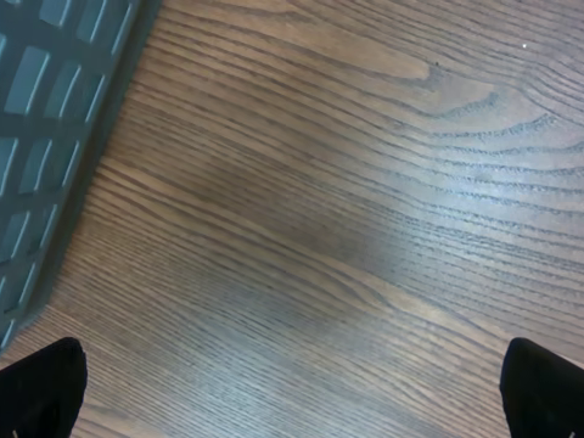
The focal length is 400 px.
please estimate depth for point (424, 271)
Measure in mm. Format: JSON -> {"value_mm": 237}
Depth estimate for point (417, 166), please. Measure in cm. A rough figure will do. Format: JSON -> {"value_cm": 23}
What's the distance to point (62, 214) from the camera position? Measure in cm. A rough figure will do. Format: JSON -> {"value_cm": 24}
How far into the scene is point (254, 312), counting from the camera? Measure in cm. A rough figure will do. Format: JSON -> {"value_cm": 25}
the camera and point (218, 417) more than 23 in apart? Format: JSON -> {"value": false}
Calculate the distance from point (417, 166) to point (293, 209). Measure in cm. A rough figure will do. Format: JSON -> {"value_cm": 8}
